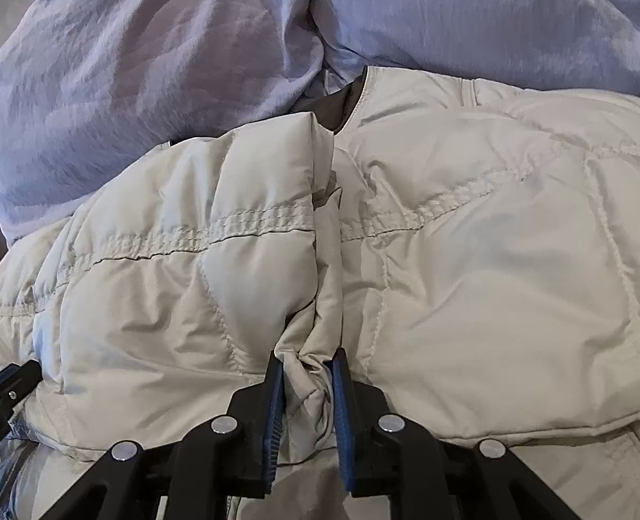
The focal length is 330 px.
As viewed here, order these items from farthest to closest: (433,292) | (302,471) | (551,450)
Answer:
(433,292)
(302,471)
(551,450)

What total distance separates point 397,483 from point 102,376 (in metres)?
0.111

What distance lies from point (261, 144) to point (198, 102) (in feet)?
0.683

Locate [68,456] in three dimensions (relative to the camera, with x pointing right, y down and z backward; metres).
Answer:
(-0.118, 0.091, -0.100)

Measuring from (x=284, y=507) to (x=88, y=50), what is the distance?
397mm

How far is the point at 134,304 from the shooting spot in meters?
0.110

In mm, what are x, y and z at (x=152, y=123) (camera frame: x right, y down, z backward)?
(-163, -137, -275)

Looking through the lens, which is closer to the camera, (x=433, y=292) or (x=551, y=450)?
(x=551, y=450)

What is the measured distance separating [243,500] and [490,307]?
10.3 centimetres

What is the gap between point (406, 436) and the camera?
6.8 cm

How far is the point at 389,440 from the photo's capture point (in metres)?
0.068

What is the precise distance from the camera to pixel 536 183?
105mm

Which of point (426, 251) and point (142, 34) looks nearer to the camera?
point (426, 251)

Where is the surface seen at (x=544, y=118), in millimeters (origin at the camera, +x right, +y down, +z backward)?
(116, -75, -130)

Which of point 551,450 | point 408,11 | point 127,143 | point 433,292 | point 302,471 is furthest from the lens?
point 127,143

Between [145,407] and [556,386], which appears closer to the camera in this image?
[556,386]

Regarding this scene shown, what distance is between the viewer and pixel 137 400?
0.312ft

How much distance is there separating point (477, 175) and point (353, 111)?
14.4 cm

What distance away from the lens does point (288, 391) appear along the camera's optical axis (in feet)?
0.314

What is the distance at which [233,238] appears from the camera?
0.360 ft

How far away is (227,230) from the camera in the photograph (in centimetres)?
11.2

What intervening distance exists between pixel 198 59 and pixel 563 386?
33.6 centimetres

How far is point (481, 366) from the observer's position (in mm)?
83
